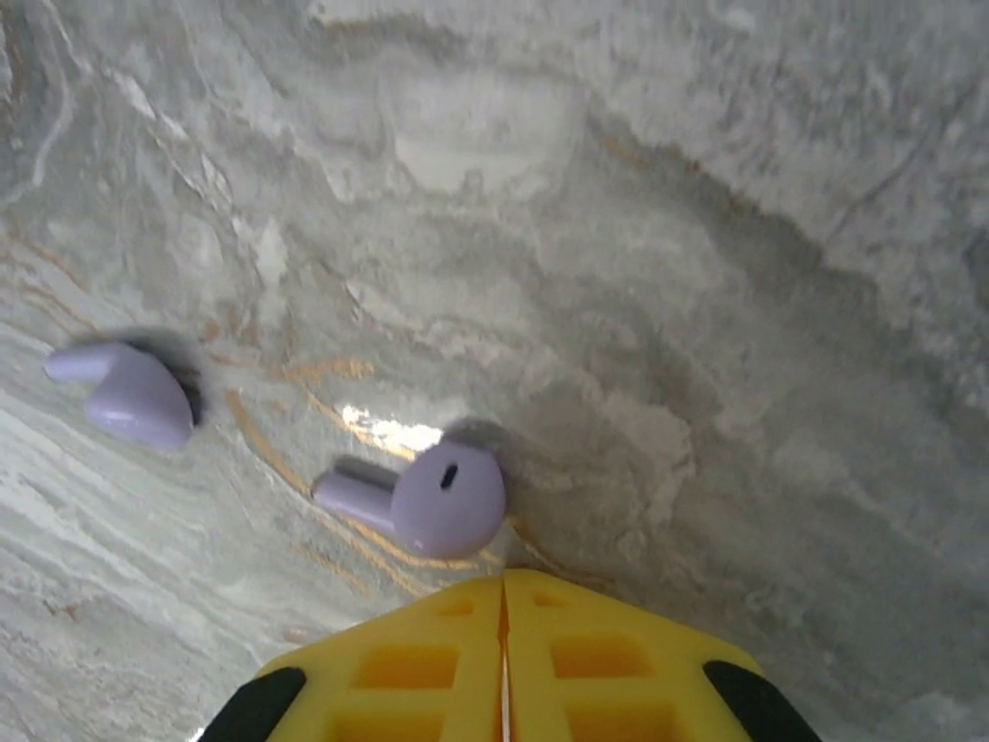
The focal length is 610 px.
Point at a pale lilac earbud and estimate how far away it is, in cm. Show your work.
Position in the image: (139, 402)
Edge pixels: (103, 426), (141, 350)
Apparent size = √((141 - 103)² + (426 - 350)²) = 85 px
Actual size ≈ 1.4 cm
Depth = focal length · actual size / apparent size = 610 · 1.4 / 85 = 10.0 cm
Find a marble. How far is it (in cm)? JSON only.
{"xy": [651, 248], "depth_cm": 7.1}
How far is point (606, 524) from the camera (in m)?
0.09
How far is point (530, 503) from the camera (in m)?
0.09
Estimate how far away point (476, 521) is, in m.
0.08
